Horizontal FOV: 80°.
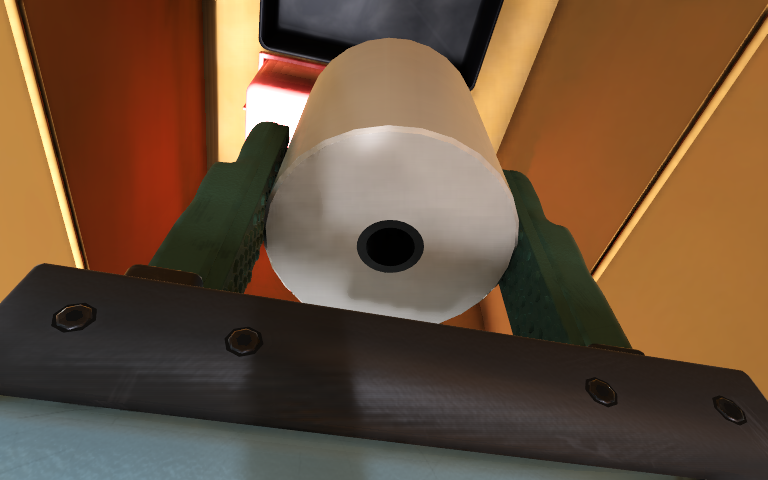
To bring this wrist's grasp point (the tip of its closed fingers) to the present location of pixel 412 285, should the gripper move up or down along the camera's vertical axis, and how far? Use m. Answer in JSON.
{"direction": "down", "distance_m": 0.035}

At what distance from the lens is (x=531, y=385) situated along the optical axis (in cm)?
6.4

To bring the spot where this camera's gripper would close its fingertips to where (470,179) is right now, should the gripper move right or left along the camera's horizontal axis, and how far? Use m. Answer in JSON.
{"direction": "right", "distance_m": 0.018}

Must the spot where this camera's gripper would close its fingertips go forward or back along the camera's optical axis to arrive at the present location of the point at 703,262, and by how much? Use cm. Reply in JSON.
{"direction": "forward", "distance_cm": 9.6}

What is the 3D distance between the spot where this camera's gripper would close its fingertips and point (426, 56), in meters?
0.042

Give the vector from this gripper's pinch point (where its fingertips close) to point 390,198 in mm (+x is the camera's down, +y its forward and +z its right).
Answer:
(12, -39, -1)

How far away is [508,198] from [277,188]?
5.7 centimetres

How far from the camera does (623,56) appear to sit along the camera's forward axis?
0.341 m

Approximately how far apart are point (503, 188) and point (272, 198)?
2.23 inches

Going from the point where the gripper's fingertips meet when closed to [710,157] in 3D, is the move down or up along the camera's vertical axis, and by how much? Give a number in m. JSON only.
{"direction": "up", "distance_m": 0.023}

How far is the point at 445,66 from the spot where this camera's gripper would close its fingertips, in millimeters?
42

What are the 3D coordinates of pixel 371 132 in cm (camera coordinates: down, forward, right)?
(-2.4, 10.2, -0.3)

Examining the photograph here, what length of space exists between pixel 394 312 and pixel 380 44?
0.303 feet

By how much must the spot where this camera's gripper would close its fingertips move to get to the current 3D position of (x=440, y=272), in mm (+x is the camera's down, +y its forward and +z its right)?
(31, -24, 13)

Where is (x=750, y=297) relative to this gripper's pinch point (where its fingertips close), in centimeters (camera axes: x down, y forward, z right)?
(5.0, 6.9, 17.5)

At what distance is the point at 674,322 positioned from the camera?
0.261m

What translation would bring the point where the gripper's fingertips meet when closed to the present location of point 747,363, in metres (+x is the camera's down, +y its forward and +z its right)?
(0.081, 0.067, 0.172)

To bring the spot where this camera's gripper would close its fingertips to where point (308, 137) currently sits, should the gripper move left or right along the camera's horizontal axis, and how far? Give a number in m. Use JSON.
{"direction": "left", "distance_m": 0.021}

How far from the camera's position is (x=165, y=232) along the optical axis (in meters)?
0.483

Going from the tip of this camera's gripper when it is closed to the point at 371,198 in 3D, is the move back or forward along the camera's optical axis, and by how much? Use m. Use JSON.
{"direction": "back", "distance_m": 0.039}
